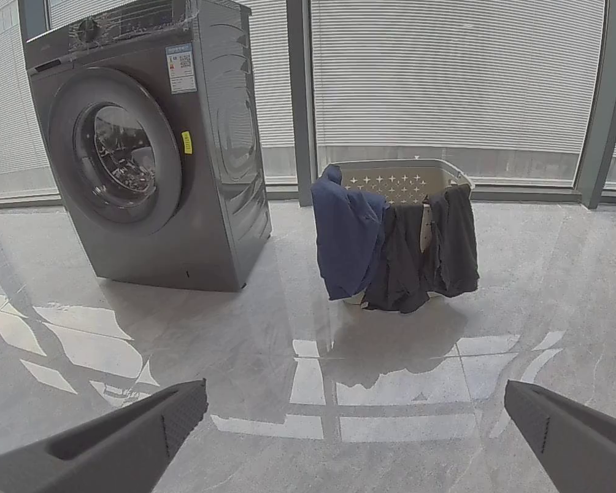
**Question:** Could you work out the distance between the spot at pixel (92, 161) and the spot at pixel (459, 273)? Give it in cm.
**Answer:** 110.0cm

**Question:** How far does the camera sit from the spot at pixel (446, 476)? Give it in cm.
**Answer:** 48.4cm

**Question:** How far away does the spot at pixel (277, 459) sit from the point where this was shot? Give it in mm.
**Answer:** 560mm

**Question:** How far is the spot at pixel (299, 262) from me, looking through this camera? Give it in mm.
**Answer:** 1113mm

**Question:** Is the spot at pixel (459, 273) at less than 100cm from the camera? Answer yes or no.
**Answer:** Yes

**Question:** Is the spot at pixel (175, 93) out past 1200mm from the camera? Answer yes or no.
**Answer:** No

